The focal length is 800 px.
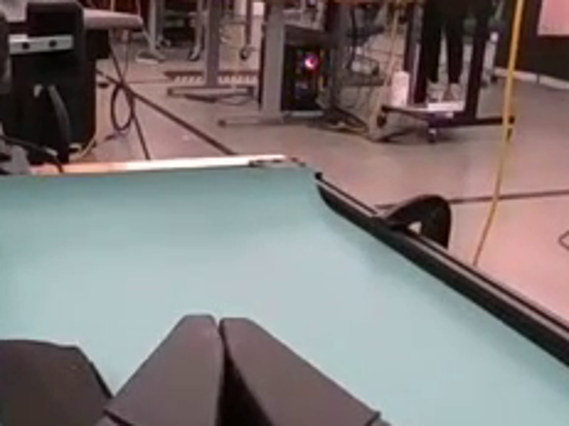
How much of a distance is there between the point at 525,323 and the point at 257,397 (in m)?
0.525

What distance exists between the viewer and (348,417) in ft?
0.255

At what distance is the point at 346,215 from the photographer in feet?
2.513

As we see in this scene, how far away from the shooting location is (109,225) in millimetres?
671

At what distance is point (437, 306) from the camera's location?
0.603 metres

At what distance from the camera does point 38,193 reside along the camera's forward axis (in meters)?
0.713

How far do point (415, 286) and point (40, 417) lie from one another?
0.320 metres

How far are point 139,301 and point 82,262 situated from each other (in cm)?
7.3

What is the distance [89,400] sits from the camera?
427 millimetres

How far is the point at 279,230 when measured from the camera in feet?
2.310

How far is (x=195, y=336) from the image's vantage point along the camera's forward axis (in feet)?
0.322

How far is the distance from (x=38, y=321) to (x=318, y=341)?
18.6 centimetres

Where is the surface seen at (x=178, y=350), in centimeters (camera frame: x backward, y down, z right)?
(-9.1, 1.6, -1.2)

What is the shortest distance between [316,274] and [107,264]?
16.1cm

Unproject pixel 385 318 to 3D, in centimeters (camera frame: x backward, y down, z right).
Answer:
(-57.9, 7.3, 6.7)

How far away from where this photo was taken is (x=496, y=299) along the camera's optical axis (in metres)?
0.605

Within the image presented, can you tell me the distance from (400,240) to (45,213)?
0.302 m

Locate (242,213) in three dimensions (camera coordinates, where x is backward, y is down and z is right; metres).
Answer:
(-0.730, 0.000, -0.040)
